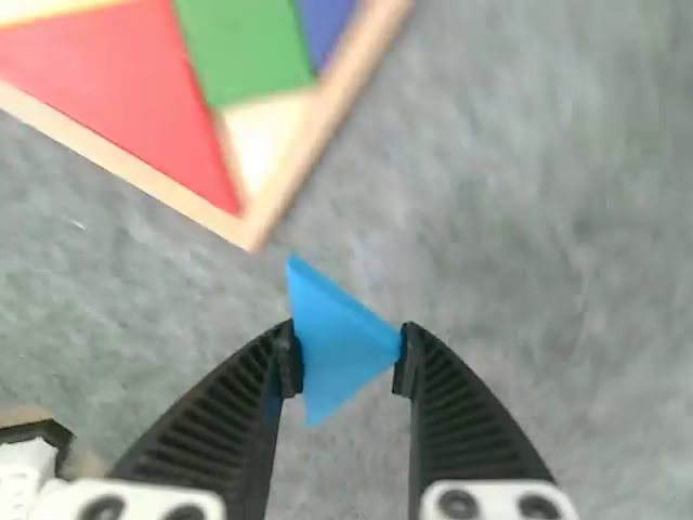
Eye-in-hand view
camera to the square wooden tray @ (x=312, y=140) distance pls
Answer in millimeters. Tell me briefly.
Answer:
The square wooden tray @ (x=312, y=140) appears at a camera distance of 178 millimetres.
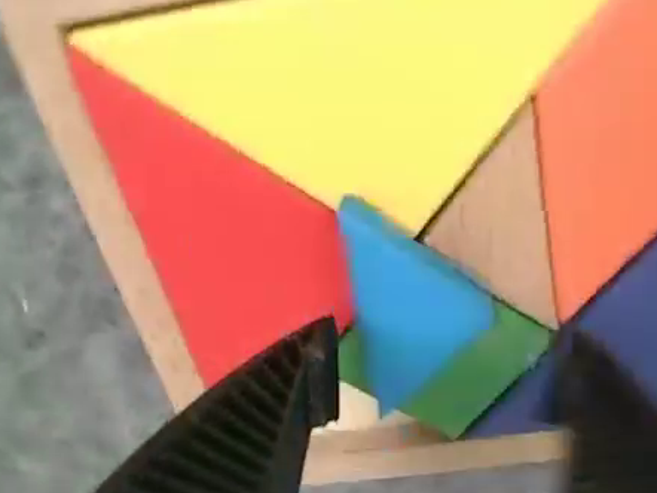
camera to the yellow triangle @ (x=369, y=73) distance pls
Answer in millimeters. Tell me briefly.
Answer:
The yellow triangle @ (x=369, y=73) appears at a camera distance of 122 millimetres.
